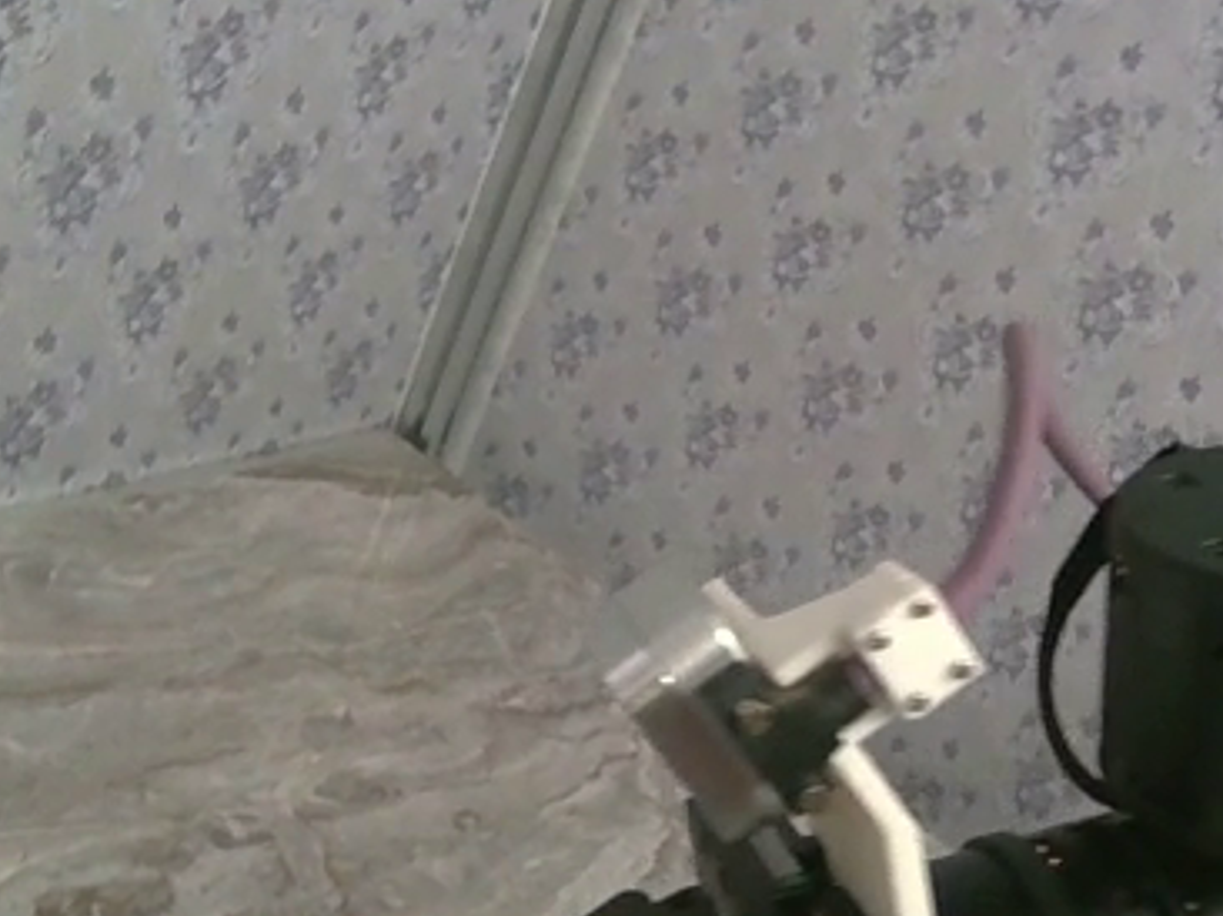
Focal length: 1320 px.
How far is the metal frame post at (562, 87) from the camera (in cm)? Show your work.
True size ≈ 5.6 cm
Edge pixels: (522, 72), (606, 104)
Apparent size = √((606 - 522)² + (104 - 72)²) = 90 px
Depth = focal length × true size / apparent size = 1320 × 5.6 / 90 = 82.1 cm
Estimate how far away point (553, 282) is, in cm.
87.8
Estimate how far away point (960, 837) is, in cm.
81.3
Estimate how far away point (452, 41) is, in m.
0.747
